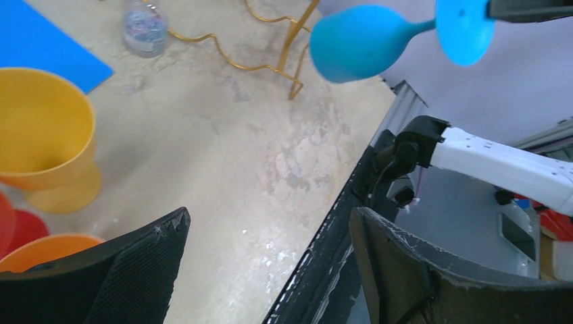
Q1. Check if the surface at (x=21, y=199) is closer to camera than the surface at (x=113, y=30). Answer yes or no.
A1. yes

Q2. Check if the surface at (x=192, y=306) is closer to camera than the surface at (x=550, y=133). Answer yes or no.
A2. yes

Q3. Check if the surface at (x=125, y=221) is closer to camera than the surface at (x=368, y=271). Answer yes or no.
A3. no

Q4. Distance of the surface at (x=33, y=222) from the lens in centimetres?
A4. 30.9

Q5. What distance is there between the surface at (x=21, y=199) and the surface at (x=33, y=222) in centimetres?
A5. 2.9

